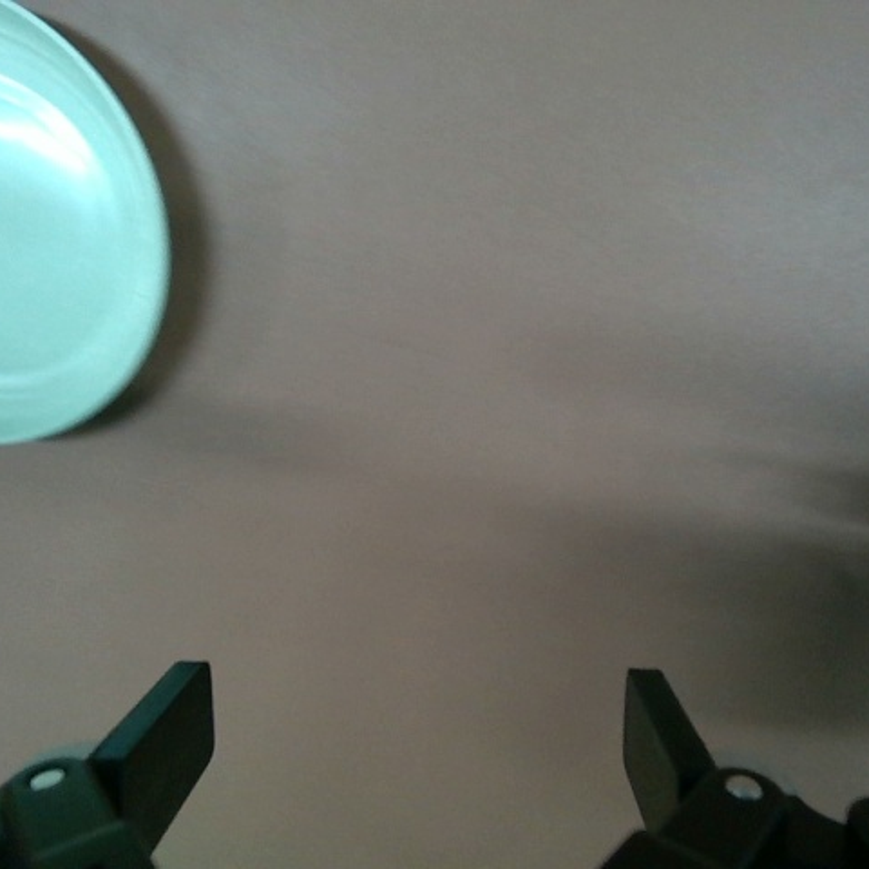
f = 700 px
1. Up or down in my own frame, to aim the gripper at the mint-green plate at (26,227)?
Shift up.
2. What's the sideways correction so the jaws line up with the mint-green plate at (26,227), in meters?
Probably 0.193 m to the left.
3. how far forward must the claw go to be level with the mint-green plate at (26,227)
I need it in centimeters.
Roughly 17.1 cm.
